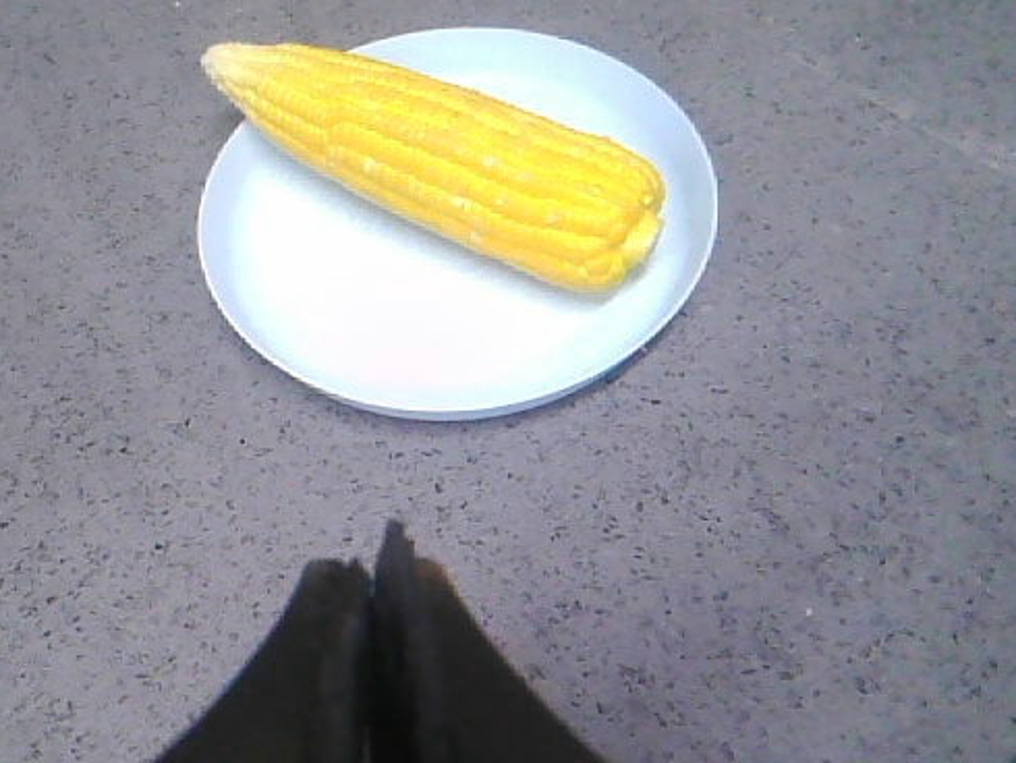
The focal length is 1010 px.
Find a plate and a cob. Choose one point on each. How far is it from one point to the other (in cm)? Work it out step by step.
Plate: at (405, 324), depth: about 35.4 cm
Cob: at (552, 200), depth: about 32.7 cm
Difference in the image plane: about 6.0 cm
Depth difference = 35.4 - 32.7 = 2.7 cm
Distance = sqrt(difference in the image plane^2 + depth difference^2) = sqrt(6.0^2 + 2.7^2) = 6.6 cm
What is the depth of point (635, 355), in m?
0.341
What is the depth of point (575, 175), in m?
0.326
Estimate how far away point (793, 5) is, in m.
0.430
